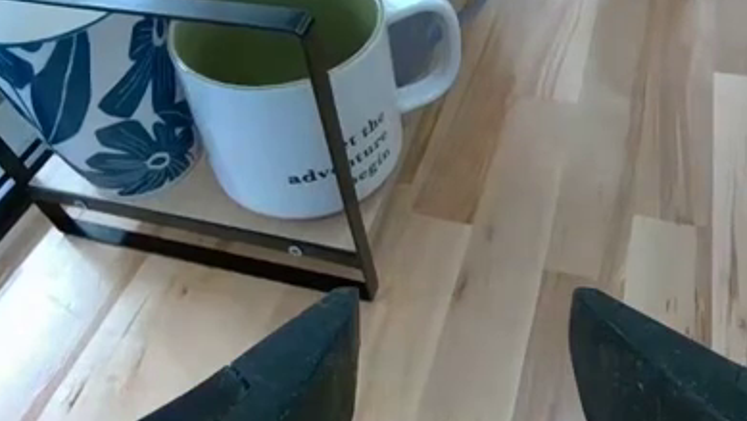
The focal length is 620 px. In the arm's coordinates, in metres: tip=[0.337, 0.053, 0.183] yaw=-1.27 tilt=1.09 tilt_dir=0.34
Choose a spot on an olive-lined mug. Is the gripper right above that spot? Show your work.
Olive-lined mug: pixel (290, 99)
Spot straight below the gripper: below the image
Gap right in the image ≈ -0.064 m
Gap up in the image ≈ 0.135 m
Image right, in the arm's axes = (cos(yaw), sin(yaw)) = (cos(-1.27), sin(-1.27)) = (0.296, -0.955)
Image up, in the arm's axes = (-sin(yaw), cos(yaw)) = (0.955, 0.296)
Move = gap right × image right + gap up × image up = -0.064 × (0.296, -0.955) + 0.135 × (0.955, 0.296) = (0.110, 0.101) m
New position = tip + move = (0.337, 0.053) + (0.110, 0.101) = (0.447, 0.154) m
Distance to move = √(0.110² + 0.101²) = 0.149 m
Lined up (within 0.02 m)? 0.149 ≥ 0.02, so no
